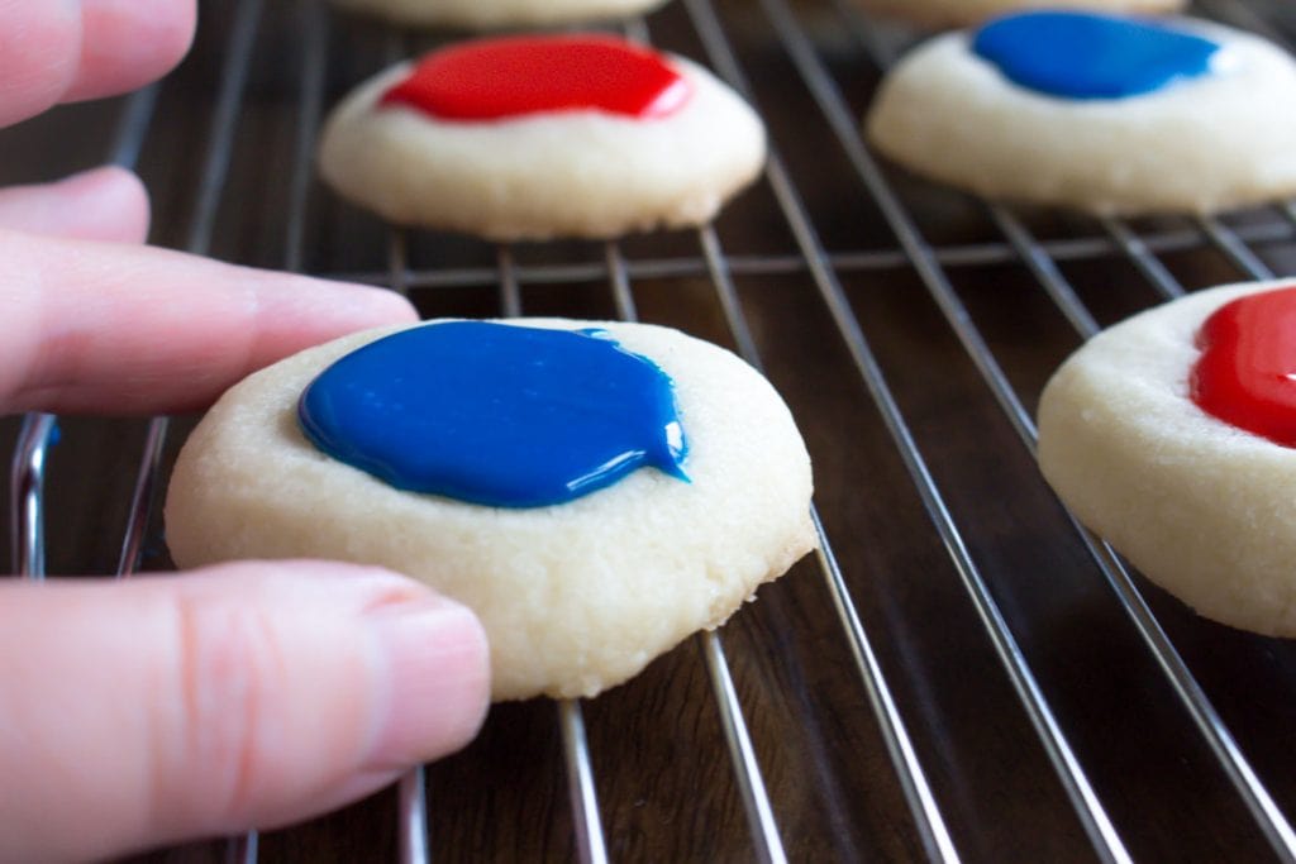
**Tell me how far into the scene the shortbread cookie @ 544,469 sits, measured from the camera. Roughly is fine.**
Close to 0.17 m.

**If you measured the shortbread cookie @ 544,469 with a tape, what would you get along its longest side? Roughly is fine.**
around 0.05 m

